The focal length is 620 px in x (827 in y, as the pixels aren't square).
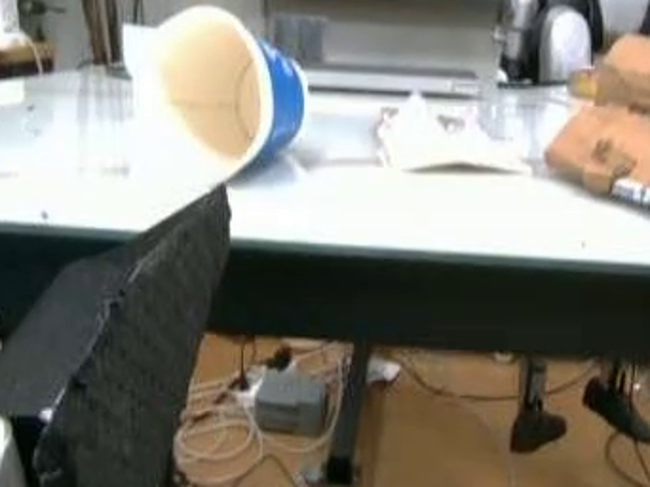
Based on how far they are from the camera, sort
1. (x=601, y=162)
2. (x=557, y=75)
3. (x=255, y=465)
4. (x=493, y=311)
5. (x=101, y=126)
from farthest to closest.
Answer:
(x=255, y=465) > (x=557, y=75) > (x=101, y=126) > (x=601, y=162) > (x=493, y=311)

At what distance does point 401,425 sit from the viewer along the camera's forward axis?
1.719 meters

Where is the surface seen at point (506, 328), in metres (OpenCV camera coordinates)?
(0.094, 0.033, 0.309)

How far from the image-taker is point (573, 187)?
392 mm

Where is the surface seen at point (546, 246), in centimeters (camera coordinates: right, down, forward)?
(11.1, 0.2, 29.8)

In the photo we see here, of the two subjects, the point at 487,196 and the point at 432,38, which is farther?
the point at 432,38

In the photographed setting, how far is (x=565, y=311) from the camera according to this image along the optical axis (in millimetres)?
297

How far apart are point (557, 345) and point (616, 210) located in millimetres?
85

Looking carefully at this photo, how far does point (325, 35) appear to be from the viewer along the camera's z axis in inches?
103.69

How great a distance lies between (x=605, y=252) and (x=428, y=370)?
1713mm

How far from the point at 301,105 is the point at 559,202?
0.202 m

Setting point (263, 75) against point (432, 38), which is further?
point (432, 38)

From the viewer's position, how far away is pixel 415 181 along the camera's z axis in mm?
402

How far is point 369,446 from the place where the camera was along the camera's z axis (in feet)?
5.351

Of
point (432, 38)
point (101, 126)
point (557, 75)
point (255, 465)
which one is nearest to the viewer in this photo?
point (101, 126)

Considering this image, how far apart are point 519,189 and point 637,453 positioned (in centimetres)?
144.5

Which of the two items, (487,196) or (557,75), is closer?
(487,196)

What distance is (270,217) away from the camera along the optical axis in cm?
33.5

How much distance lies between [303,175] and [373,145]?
0.098 meters

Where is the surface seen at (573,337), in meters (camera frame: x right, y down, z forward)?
(0.128, 0.037, 0.305)

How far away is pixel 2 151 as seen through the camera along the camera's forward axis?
46.0 cm

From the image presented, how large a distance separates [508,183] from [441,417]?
4.643 ft

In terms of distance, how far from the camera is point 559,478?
1486 millimetres
